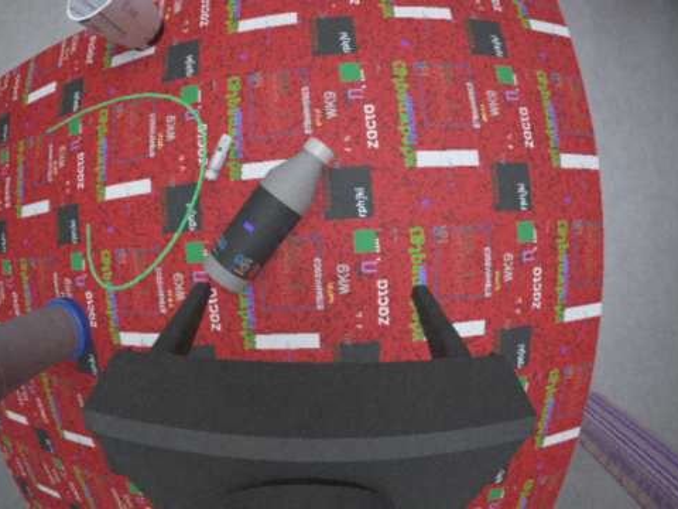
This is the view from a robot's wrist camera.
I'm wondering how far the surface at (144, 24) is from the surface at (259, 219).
about 280mm
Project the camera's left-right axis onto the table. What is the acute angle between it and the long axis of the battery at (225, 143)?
about 66 deg
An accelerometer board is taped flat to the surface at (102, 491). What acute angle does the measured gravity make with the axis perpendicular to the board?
about 0 deg
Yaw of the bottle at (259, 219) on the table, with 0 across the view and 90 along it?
about 51 deg
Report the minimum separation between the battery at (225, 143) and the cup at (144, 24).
about 173mm
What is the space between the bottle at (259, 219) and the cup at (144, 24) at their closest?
about 242mm
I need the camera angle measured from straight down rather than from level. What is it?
about 4 deg
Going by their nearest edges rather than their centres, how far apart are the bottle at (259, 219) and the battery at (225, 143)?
about 50mm
